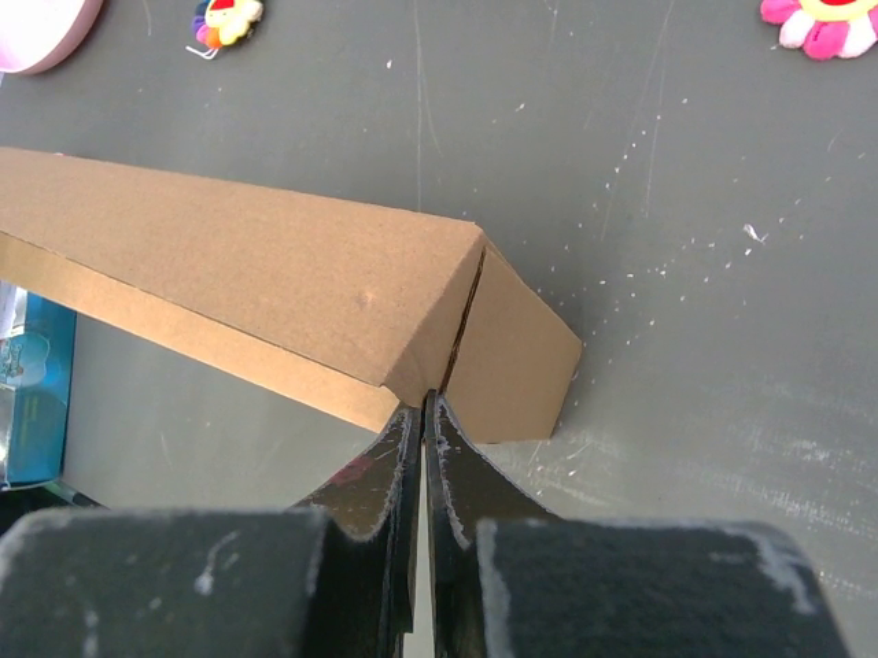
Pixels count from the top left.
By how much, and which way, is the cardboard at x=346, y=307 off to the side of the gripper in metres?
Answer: 0.020 meters to the left.
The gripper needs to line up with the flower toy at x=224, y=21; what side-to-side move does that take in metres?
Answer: 0.174 meters to the left.
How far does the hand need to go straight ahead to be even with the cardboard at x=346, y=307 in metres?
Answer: 0.014 meters.
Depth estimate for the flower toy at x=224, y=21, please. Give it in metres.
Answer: 0.443 meters.
